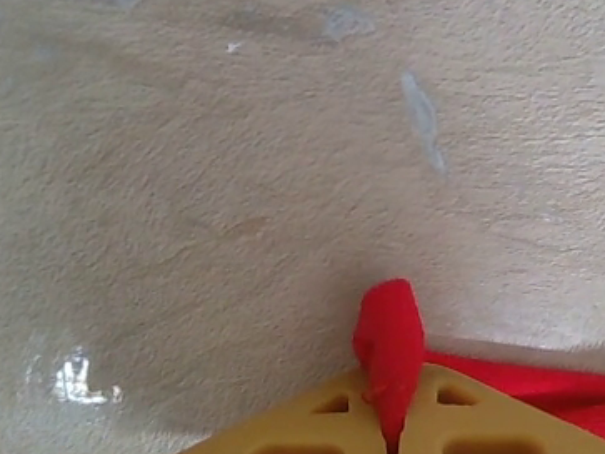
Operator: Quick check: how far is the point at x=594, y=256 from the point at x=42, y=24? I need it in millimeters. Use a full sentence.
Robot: A straight line from the point at x=594, y=256 to the point at x=42, y=24 would be 78mm long.
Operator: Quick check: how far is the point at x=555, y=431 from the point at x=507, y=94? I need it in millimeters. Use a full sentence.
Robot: A straight line from the point at x=555, y=431 to the point at x=507, y=94 would be 41mm long.
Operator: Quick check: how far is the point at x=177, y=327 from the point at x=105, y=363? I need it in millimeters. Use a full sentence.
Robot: A straight line from the point at x=177, y=327 to the point at x=105, y=363 would be 11mm long.
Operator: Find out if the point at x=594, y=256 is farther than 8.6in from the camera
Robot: no
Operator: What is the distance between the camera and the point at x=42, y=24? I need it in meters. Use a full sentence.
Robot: Along the camera's viewing axis, the point at x=42, y=24 is 0.073m out.
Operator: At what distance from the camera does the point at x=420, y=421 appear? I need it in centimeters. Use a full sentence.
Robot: Measured from the camera, the point at x=420, y=421 is 7.6cm away.
